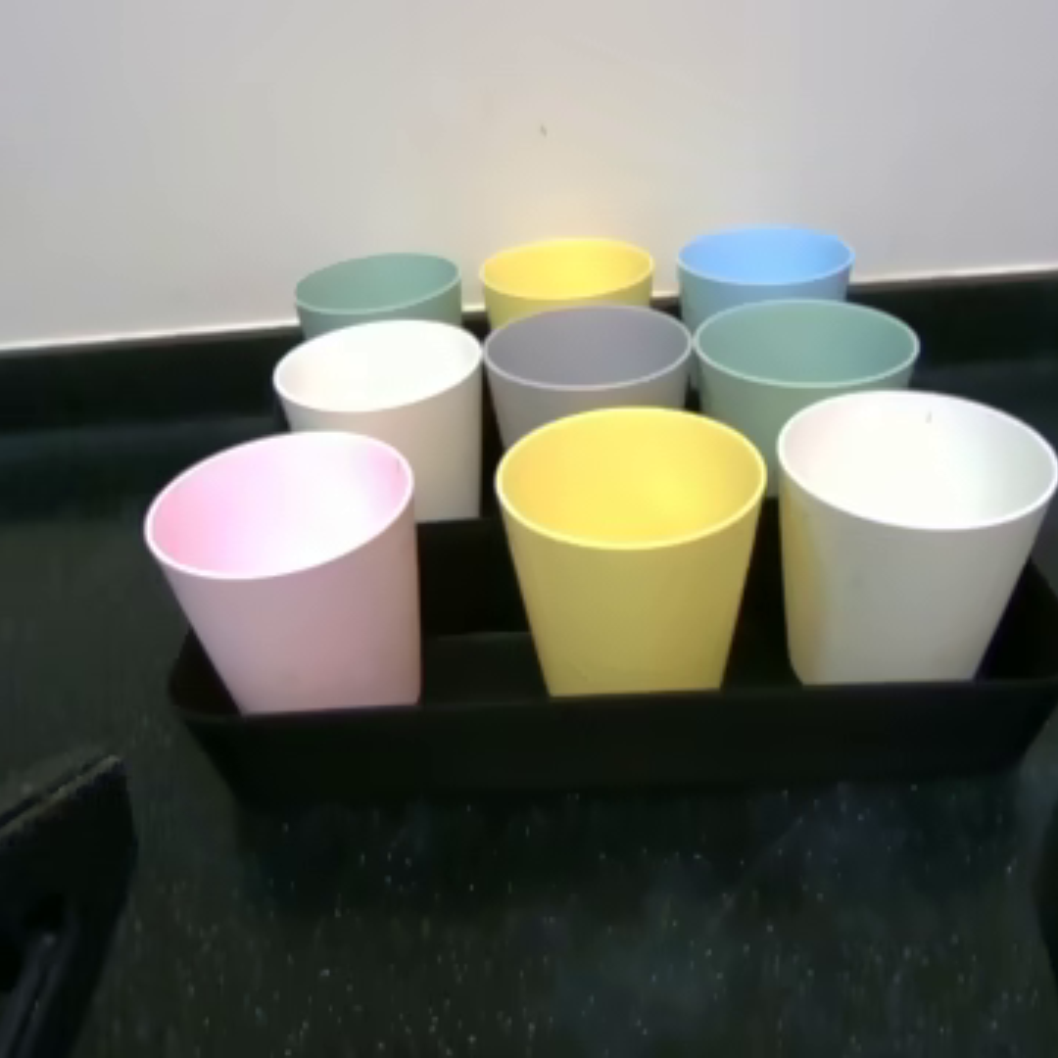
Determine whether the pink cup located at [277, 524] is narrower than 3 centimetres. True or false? false
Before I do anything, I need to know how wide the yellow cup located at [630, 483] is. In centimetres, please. 6.8 centimetres
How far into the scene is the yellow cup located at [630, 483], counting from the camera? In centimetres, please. 31.9 centimetres
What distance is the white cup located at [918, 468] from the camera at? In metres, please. 0.316 metres
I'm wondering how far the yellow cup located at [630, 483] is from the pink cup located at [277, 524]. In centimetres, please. 11.9 centimetres
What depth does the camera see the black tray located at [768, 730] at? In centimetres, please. 28.3 centimetres
